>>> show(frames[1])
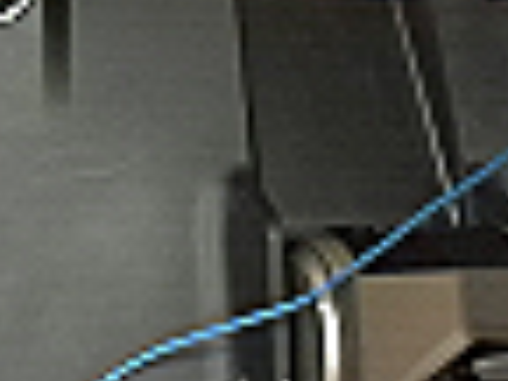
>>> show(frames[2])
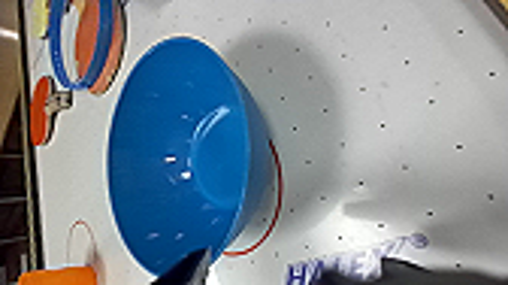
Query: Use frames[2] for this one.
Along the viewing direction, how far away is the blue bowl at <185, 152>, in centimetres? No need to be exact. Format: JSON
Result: {"estimate_cm": 26}
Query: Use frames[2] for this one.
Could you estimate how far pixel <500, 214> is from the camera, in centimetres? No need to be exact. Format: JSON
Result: {"estimate_cm": 12}
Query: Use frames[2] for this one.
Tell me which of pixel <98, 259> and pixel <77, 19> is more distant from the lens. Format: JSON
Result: {"estimate": "pixel <77, 19>"}
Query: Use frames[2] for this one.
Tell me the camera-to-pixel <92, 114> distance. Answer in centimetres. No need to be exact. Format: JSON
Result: {"estimate_cm": 44}
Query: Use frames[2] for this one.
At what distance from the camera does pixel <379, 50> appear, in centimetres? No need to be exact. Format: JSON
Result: {"estimate_cm": 16}
